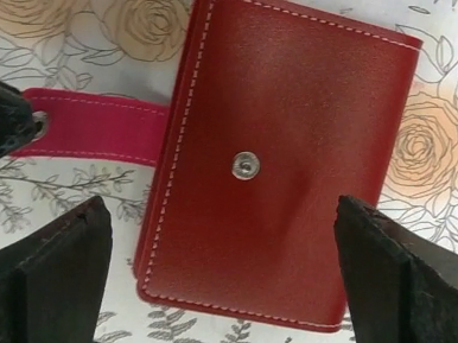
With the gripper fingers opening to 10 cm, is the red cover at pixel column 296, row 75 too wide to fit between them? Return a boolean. False
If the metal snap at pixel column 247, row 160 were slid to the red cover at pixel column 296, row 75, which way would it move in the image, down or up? Up
